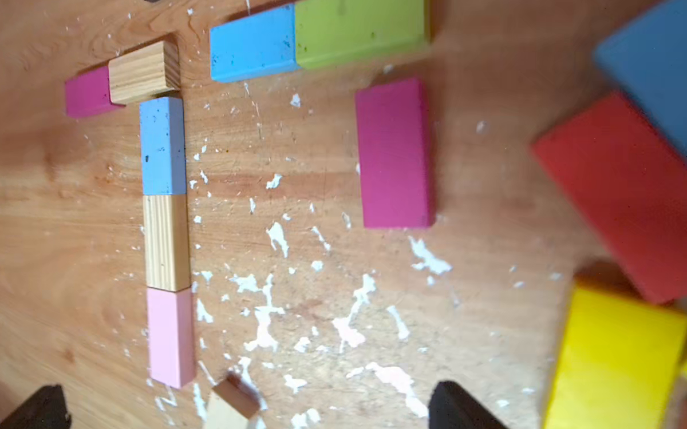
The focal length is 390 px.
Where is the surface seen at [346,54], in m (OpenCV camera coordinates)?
(0.000, -0.072, 0.185)

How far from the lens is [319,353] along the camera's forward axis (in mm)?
218

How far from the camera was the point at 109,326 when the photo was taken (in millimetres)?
293

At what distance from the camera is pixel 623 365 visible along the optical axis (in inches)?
6.23

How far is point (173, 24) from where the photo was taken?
0.787ft

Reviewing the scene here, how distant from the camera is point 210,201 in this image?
9.47 inches

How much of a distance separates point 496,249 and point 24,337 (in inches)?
17.80

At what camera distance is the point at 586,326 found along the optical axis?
16.1cm

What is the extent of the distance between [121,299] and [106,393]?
0.273 feet

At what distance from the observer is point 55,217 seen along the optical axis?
31.6 centimetres

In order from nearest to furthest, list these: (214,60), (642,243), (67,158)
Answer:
(642,243) < (214,60) < (67,158)

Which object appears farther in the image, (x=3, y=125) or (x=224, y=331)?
(x=3, y=125)

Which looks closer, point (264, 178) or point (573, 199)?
point (573, 199)

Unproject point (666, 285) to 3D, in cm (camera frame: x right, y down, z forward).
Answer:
(9.8, 2.0, 15.2)

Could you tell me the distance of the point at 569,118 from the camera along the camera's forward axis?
16.7cm

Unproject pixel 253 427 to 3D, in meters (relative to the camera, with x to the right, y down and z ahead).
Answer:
(-0.056, 0.119, 0.234)

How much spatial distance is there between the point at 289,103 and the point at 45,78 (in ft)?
0.901

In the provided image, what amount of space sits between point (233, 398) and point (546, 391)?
0.159m

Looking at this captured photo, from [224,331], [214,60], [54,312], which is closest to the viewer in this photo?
[214,60]

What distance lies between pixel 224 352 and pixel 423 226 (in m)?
0.151

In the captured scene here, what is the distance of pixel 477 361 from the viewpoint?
189 millimetres

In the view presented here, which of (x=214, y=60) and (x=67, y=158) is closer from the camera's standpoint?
(x=214, y=60)

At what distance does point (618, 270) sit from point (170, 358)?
9.26 inches
